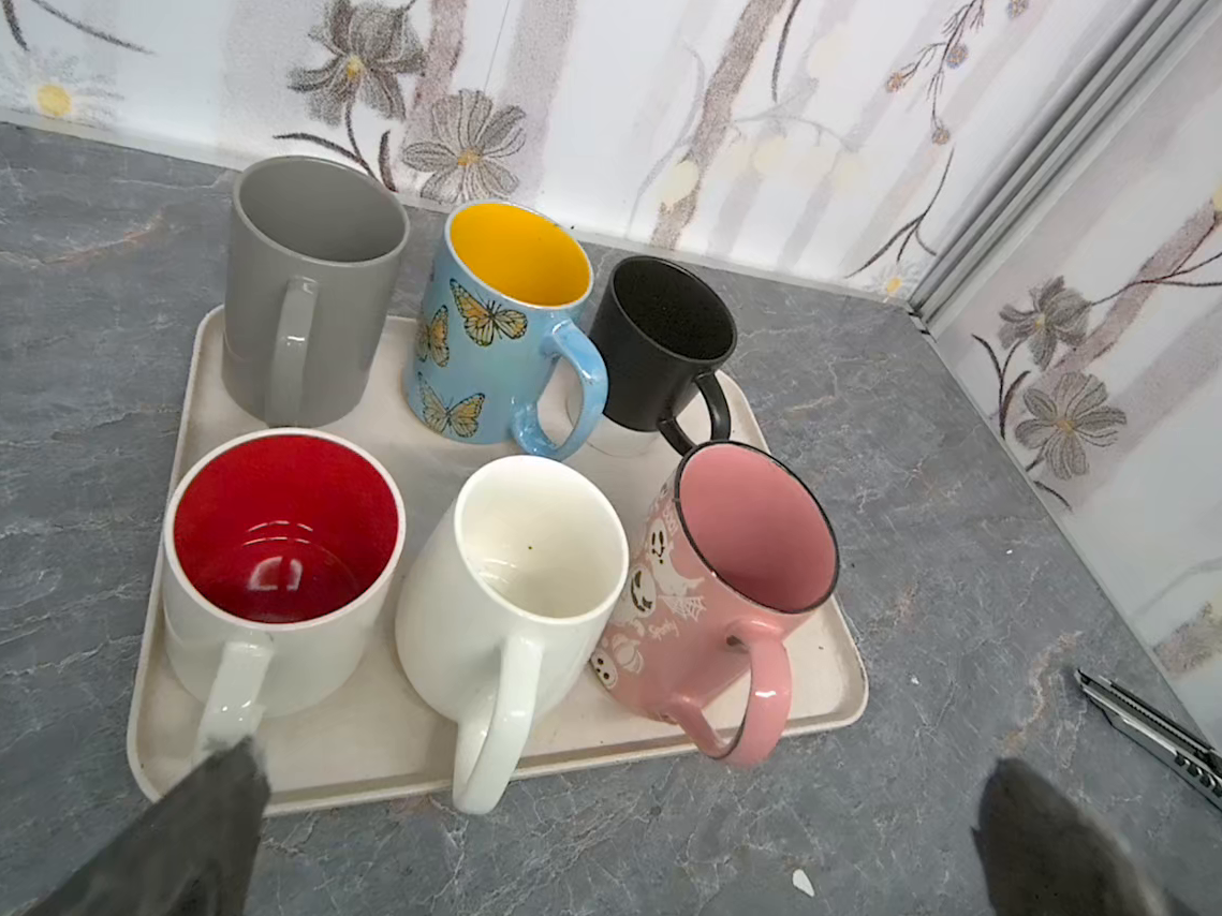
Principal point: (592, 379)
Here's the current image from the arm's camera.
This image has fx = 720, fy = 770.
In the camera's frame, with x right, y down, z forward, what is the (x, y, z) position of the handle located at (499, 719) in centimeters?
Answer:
(-4.4, 11.8, 26.6)
